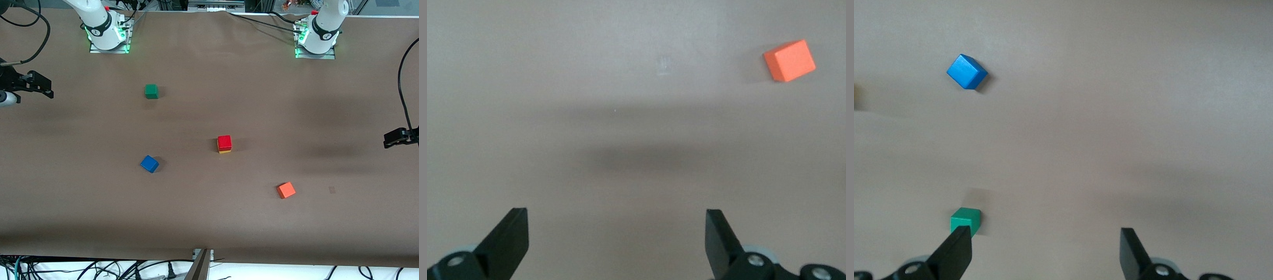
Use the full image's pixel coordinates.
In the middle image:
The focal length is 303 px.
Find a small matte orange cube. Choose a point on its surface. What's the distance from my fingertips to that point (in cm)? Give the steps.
Where the fingertips would meet: pixel (617, 216), depth: about 16.4 cm
Small matte orange cube: pixel (790, 61), depth: about 45.6 cm
Ahead = object depth - fingertip depth = 45.6 - 16.4 = 29.2 cm
Right of the fingertips: about 24.5 cm
Down from the fingertips: about -12.2 cm
Total distance = sqrt(ahead^2 + right^2 + down^2) = sqrt(29.2^2 + 24.5^2 + (-12.2)^2) = 40.0 cm
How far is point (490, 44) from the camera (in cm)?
52.4
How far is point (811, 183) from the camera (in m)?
0.53
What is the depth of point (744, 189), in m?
0.53
